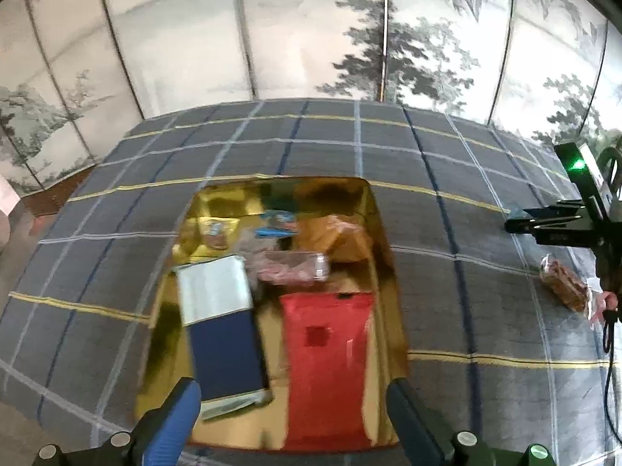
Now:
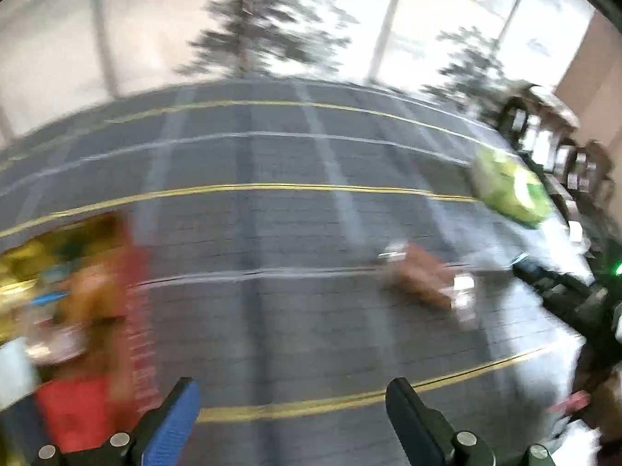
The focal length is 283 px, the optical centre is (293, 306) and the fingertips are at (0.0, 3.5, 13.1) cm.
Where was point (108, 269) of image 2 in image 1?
[346, 220]
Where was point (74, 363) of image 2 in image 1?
[313, 288]
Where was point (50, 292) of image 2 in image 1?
[275, 228]
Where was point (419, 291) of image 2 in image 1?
[565, 294]
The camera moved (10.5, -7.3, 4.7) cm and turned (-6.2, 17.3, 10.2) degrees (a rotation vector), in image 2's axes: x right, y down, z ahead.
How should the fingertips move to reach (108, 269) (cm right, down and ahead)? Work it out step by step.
Same point in image 1: (346, 220)
Lens distortion: too large to triangulate
Estimated depth ≈ 18.5 cm
Right of the camera ≈ -14.5 cm
Down from the camera ≈ -2.9 cm
From the fingertips = (right, down, depth) - fingertips = (-14.5, -2.9, 18.5) - (0.0, 3.5, 13.1) = (-14.5, -6.4, 5.4) cm
Between the fingers? no
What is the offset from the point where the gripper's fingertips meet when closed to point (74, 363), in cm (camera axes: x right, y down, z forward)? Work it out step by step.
Same point in image 1: (313, 288)
Lens distortion: too large to triangulate
Estimated depth ≈ 15.5 cm
Right of the camera ≈ -15.7 cm
Down from the camera ≈ 4.1 cm
From the fingertips = (right, down, depth) - fingertips = (-15.7, 4.1, 15.5) - (0.0, 3.5, 13.1) = (-15.7, 0.6, 2.4) cm
Between the fingers? no
